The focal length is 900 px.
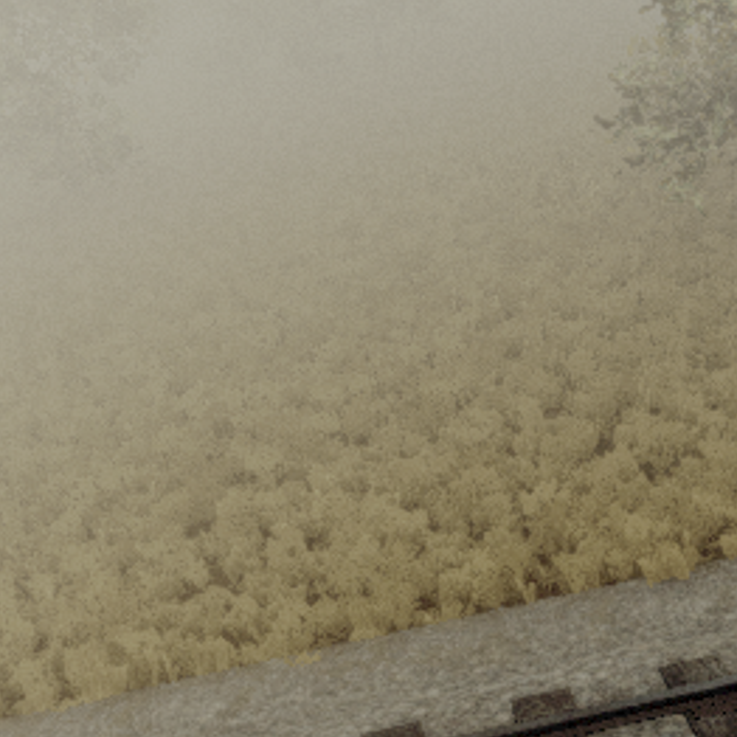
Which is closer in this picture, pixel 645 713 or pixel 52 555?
pixel 645 713

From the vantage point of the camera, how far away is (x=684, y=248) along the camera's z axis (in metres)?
17.8

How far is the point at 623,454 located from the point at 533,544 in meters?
1.91

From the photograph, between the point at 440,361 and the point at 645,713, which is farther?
the point at 440,361

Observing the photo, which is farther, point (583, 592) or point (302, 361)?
point (302, 361)

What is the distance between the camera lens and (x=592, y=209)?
20048 millimetres

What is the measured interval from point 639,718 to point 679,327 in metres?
8.61

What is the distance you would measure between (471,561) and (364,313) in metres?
8.32

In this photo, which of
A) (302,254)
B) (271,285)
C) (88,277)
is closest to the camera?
(271,285)

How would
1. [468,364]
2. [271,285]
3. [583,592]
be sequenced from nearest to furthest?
1. [583,592]
2. [468,364]
3. [271,285]

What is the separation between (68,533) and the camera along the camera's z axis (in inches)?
517

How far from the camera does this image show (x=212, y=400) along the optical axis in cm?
1579

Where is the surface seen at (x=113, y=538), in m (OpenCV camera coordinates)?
(-3.68, 2.53, 13.06)

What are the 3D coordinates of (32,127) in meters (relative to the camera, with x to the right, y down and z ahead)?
(-10.22, -7.14, 29.44)

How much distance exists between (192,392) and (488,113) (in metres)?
19.3

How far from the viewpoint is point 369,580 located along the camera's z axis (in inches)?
433

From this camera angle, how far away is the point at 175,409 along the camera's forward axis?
1571 cm

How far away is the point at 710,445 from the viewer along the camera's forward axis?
11.2 metres

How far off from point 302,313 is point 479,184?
7.59m

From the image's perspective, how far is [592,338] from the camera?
14.7 m
